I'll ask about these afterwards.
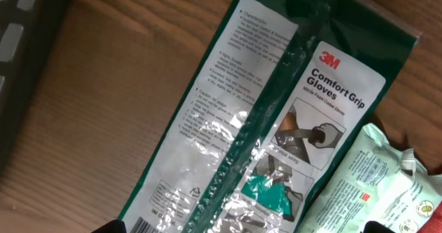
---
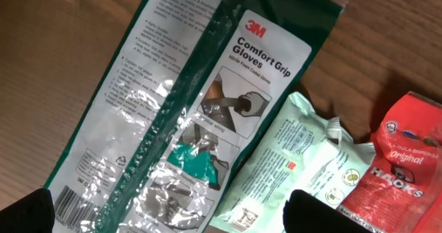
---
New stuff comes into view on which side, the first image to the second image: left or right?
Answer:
right
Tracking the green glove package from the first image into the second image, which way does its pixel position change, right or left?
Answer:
left
